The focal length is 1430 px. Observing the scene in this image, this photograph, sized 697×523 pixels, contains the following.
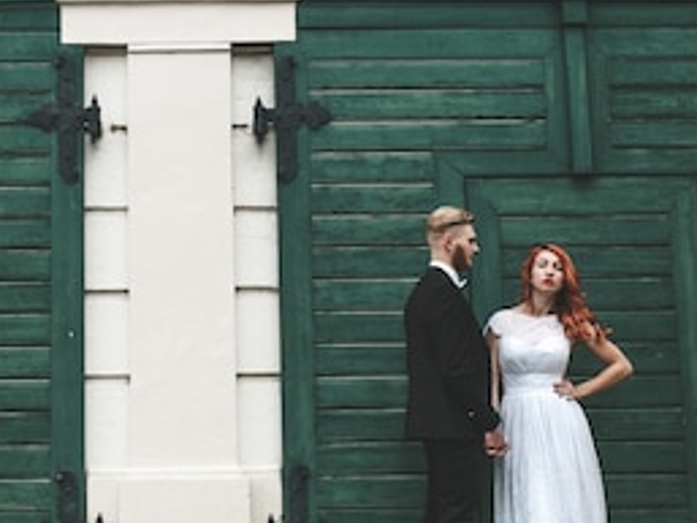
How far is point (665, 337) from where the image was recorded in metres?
6.80

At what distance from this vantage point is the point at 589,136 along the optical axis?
677 centimetres

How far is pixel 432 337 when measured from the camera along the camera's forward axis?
5.90m

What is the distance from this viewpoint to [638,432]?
6.74 meters

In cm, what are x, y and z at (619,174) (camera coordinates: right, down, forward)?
(125, -41, 682)

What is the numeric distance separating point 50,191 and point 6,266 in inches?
15.7

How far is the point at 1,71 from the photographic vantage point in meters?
6.45

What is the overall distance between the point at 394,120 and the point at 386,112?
53mm

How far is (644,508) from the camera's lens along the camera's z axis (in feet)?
22.0

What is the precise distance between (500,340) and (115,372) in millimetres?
1696

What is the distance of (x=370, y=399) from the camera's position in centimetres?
656

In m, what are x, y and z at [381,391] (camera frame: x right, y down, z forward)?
(0.14, 0.58, 6.57)

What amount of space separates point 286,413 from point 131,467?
731mm

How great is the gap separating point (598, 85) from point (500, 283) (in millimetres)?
1055

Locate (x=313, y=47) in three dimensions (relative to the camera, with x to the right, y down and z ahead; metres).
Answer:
(-0.16, -1.00, 6.66)

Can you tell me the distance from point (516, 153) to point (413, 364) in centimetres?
132

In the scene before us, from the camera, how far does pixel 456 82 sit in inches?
265

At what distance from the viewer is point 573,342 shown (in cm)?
666
